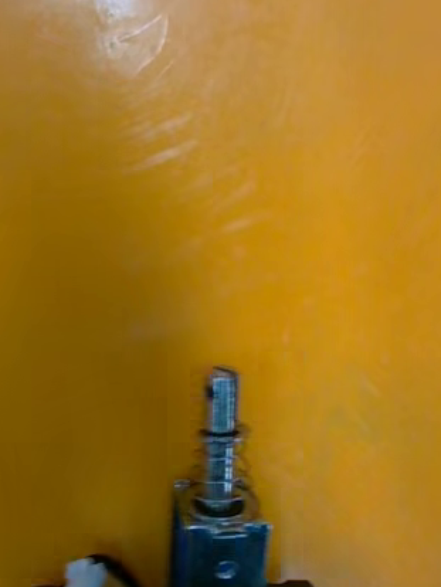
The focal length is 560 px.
what depth is the spot at (176, 543) at
[m] Number only.
Answer:
0.088
Let me know the depth of the spot at (200, 160). [m] Number only.
Answer:
0.083
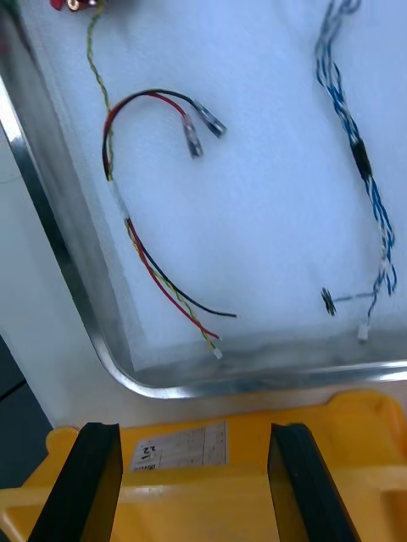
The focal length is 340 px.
what depth is the spot at (328, 86) at
[m] Number only.
Answer:
0.162
Let me know the depth of the spot at (16, 145). [m] Number only.
Answer:
0.181
